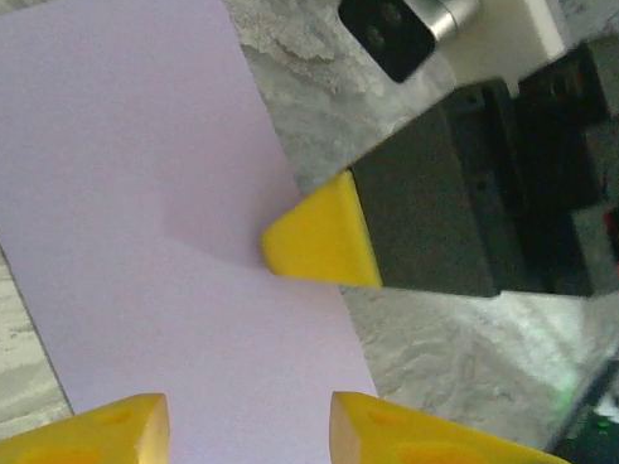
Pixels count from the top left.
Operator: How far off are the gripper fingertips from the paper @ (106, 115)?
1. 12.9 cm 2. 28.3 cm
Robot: 1
